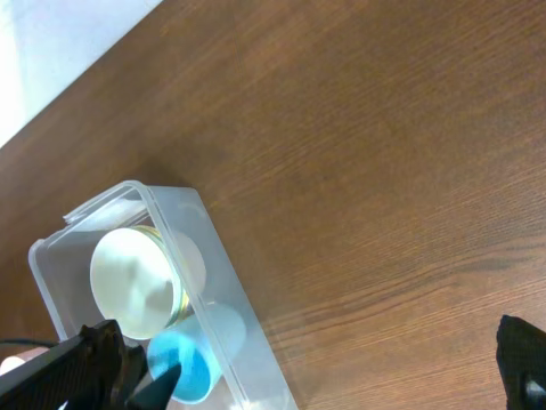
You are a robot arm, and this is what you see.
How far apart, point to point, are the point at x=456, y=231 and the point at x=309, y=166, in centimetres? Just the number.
15.6
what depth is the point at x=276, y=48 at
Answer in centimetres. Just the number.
38.7
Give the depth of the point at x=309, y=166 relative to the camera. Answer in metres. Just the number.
0.383
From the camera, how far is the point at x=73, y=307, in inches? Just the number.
17.1
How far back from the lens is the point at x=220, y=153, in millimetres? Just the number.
427
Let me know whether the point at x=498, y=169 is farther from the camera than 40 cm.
no
